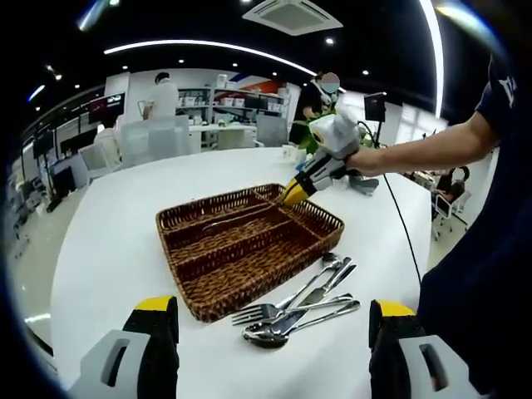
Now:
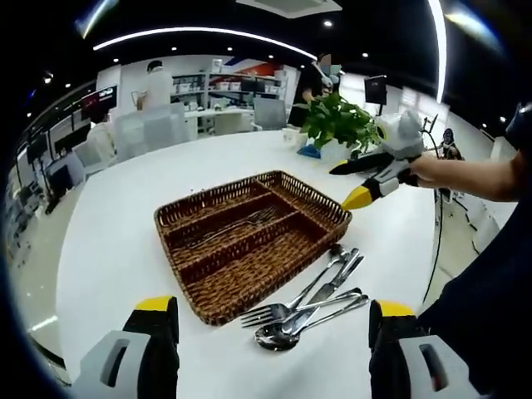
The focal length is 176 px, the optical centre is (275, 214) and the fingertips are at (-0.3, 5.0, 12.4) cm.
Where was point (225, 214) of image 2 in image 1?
[223, 220]
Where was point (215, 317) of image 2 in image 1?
[206, 311]
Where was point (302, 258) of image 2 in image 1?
[293, 262]
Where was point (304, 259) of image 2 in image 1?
[295, 264]
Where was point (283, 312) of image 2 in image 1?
[273, 313]
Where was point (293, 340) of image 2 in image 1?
[282, 340]
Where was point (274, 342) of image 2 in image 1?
[262, 339]
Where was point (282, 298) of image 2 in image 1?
[272, 300]
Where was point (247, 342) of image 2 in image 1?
[237, 339]
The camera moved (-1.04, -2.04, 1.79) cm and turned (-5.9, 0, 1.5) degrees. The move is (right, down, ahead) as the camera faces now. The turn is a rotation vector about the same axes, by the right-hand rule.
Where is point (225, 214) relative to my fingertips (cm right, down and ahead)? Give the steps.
Same point in image 1: (223, 220)
Lens distortion: too large to triangulate
Depth ≈ 33.5 cm
Right of the camera ≈ -9.8 cm
Down from the camera ≈ -0.2 cm
From the fingertips = (right, down, depth) - fingertips = (-9.8, -0.2, 33.5) - (-0.3, 5.0, 12.4) = (-9.5, -5.2, 21.1) cm
Between the fingers? no
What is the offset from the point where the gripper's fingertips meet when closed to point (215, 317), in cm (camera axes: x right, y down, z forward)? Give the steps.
Same point in image 1: (206, 311)
Lens distortion: large, but it mostly cancels out here
Corrected for the turn = (206, 311) rotated by (5.9, 0, -1.5) degrees = (212, 290)
Parallax in y = 290 - 317 = -27 px
Pixels from centre = 290 - 214 = 76 px
Depth = (focal length · move down - pixels from centre · move ahead) / parallax = (176 · (-2.04) - 76 · 1.79) / (-27) = (-359.04 - 136.04) / (-27) = -495.08 / (-27) = 18.3 cm
Right of the camera ≈ -7.5 cm
Down from the camera ≈ 12.8 cm
From the fingertips = (right, down, depth) - fingertips = (-7.5, 12.8, 18.3) - (-0.3, 5.0, 12.4) = (-7.2, 7.8, 5.9) cm
Between the fingers? no
